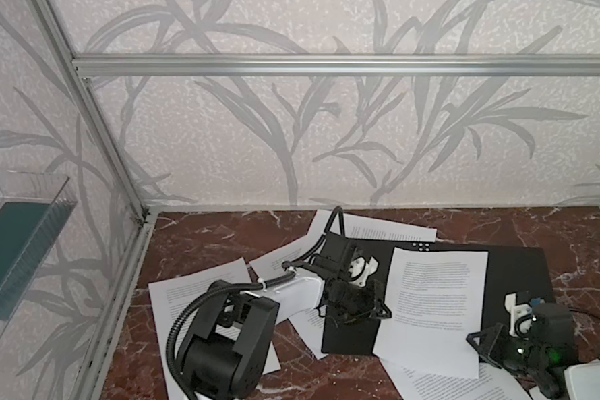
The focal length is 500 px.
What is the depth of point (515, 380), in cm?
95.4
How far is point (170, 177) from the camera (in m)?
1.201
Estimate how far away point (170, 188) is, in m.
1.226
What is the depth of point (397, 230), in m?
1.198
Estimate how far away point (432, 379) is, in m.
0.954
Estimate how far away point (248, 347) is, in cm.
59.4
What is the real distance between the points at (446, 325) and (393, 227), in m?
0.299
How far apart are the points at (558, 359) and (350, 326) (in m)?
0.383
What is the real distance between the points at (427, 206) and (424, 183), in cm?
7.0
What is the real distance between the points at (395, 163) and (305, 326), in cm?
44.3
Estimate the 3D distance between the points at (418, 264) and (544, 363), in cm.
40.3
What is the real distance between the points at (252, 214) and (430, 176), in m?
0.450
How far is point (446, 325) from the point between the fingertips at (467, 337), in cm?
5.4
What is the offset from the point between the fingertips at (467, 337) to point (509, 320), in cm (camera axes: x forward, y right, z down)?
-7.5, 5.9, -4.5
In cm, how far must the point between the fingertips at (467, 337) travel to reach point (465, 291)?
11.3
